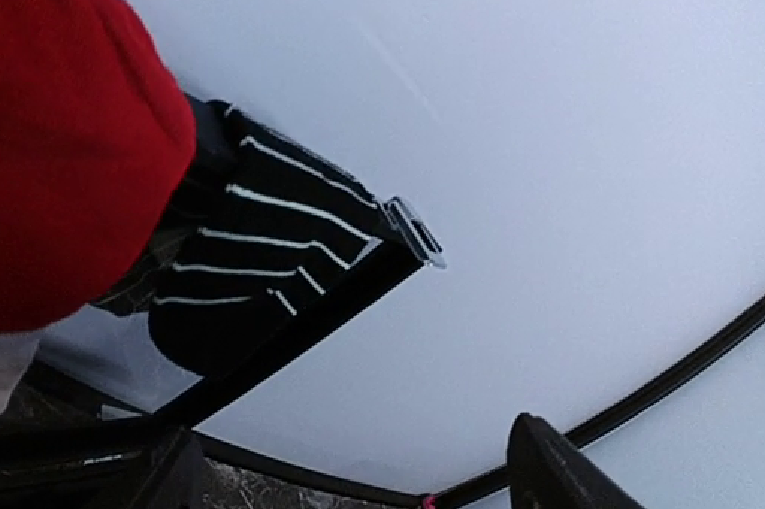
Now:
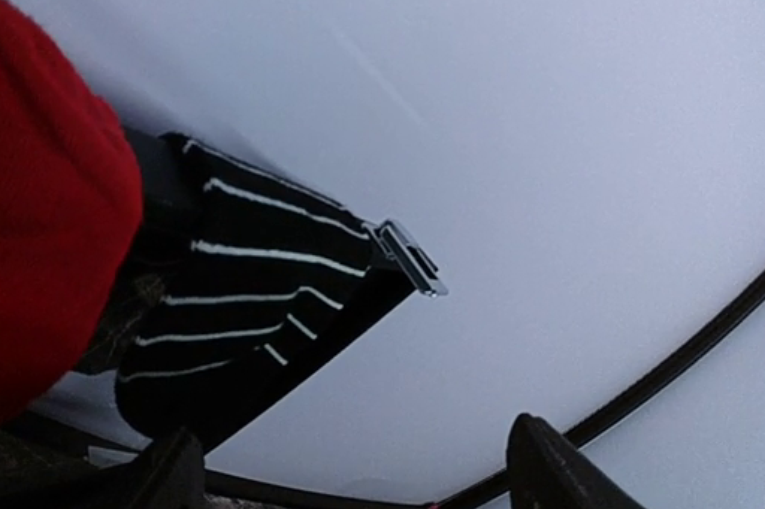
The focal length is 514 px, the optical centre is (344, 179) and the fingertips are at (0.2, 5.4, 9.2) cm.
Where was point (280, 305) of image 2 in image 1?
[294, 252]
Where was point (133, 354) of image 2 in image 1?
[169, 278]
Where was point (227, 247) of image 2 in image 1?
[255, 193]
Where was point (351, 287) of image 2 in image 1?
[358, 250]
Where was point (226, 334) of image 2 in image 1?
[246, 271]
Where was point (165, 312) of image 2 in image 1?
[199, 243]
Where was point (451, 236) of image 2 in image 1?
[455, 219]
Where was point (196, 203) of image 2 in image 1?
[233, 155]
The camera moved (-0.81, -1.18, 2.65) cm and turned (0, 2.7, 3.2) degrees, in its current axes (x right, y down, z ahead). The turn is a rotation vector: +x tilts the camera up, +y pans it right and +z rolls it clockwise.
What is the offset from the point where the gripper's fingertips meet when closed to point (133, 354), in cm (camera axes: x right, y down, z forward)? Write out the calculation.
Match in image 1: (169, 278)
Lens distortion: too large to triangulate
Estimated depth ≈ 9.8 cm
Right of the camera ≈ -4.4 cm
Down from the camera ≈ 3.7 cm
From the fingertips = (right, down, depth) - fingertips = (-4.4, 3.7, 9.8) - (0.2, 5.4, 9.2) = (-4.6, -1.7, 0.6) cm
Between the fingers? maybe
